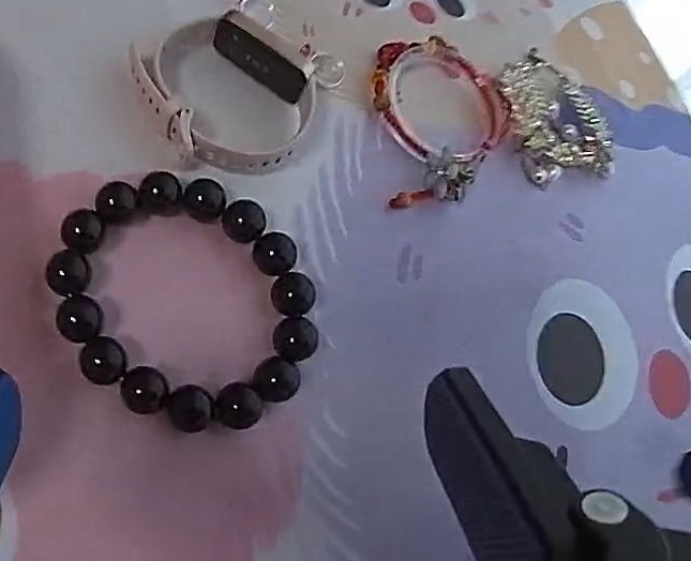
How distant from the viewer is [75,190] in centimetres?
21.6

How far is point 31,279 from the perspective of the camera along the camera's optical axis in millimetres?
201

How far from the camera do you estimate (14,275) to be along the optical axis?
199mm

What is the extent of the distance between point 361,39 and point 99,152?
13.5cm

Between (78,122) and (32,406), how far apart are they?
10.6 cm

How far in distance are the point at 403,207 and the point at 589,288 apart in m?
0.101

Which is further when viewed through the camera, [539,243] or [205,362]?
[539,243]

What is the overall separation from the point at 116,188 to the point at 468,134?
0.163 metres

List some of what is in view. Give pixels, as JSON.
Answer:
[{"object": "red bangle", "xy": [441, 119]}, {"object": "black bead bracelet", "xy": [184, 301]}, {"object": "white smart band", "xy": [227, 92]}]

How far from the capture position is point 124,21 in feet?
0.806

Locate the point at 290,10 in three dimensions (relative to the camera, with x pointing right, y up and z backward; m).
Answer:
(-0.022, 0.122, -0.280)

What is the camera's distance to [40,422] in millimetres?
188

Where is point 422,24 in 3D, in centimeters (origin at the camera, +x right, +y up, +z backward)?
(4.2, 12.6, -31.0)

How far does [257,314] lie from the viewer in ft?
0.750

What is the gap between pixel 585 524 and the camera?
7.9 centimetres

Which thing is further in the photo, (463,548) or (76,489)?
(463,548)

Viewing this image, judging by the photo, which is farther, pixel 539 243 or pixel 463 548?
pixel 539 243

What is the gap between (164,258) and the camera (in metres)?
0.222
